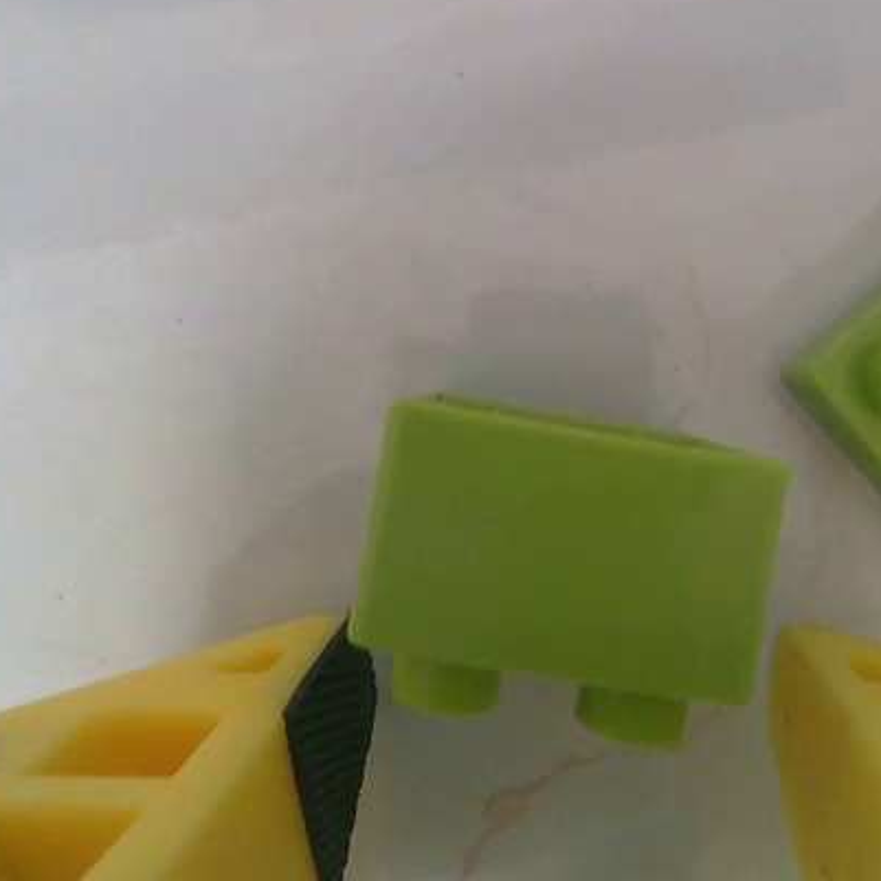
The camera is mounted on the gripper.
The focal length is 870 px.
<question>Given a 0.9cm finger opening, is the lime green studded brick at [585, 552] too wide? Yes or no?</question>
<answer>yes</answer>
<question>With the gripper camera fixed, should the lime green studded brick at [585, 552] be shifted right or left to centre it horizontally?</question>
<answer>left</answer>
